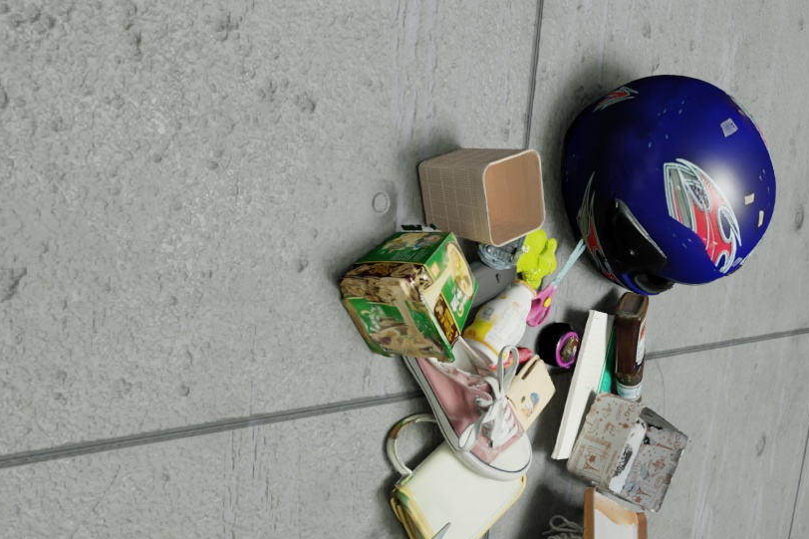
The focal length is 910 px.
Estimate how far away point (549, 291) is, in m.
1.17
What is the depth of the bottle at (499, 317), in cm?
111.8
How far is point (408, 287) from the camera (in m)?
0.93
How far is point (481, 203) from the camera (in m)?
0.96
